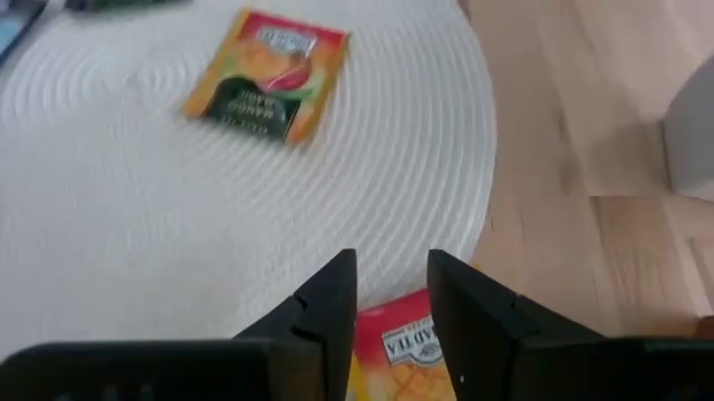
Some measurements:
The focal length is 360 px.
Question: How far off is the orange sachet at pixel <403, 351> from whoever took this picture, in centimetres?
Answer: 13.6 cm

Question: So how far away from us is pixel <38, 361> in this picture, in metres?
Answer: 0.034 m

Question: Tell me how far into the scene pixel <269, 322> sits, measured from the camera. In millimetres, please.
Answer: 63 mm

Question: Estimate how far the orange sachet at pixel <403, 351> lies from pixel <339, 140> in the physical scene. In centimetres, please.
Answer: 10.0 cm

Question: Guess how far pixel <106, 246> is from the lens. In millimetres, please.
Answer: 150 mm

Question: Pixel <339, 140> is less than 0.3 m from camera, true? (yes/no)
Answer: yes

